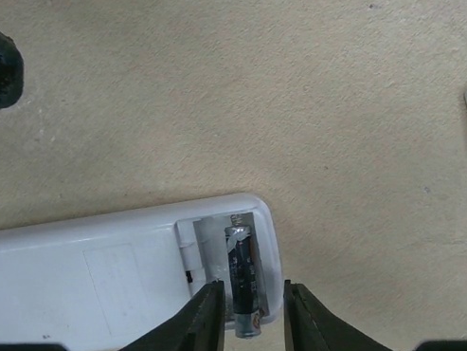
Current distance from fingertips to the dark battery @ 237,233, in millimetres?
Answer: 18 millimetres
